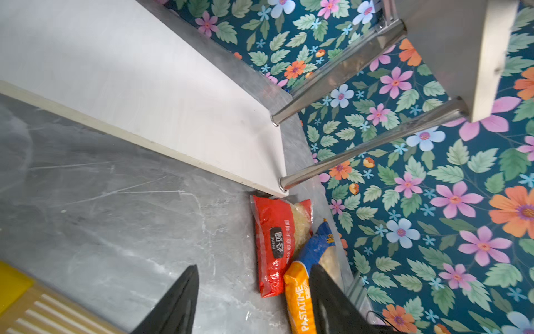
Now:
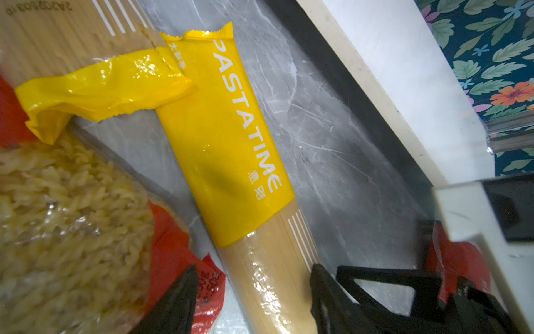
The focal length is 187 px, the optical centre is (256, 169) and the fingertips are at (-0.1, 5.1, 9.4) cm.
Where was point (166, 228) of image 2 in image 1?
out of view
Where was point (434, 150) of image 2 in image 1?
[209, 158]
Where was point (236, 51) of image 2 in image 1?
out of view
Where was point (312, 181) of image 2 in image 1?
[96, 237]
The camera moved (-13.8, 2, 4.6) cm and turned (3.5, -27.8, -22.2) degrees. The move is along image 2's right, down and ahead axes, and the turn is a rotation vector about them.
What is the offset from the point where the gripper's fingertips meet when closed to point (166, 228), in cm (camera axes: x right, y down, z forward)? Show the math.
Same point in image 1: out of view, so can't triangulate
Estimated depth: about 11.6 cm
Right of the camera: about -5.6 cm
Down from the camera: about 3.5 cm
Offset = (right, down, depth) - fingertips = (-5.6, 3.5, 11.6) - (-0.1, 5.1, 9.4) = (-5.5, -1.6, 2.2) cm
Between the fingers? no
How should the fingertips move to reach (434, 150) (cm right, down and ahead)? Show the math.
Same point in image 1: (209, 158)
Lens distortion: small
Without the rotation = (209, 158) rotated by (-3.5, 27.8, 22.2) degrees = (305, 170)
Disparity in x = 305 - 434 = -129 px
Pixels from centre = 305 - 256 = 49 px
Depth = (focal length * move right - pixels from centre * move ahead) / disparity = (187 * (-13.8) - 49 * 4.6) / (-129) = (-2580.6 - 225.4) / (-129) = -2806 / (-129) = 21.8 cm
Right of the camera: about 20.9 cm
Down from the camera: about -2.0 cm
Offset = (right, down, depth) - fingertips = (20.9, -2.0, 21.8) - (-0.1, 5.1, 9.4) = (21.0, -7.1, 12.4) cm
Between the fingers? no
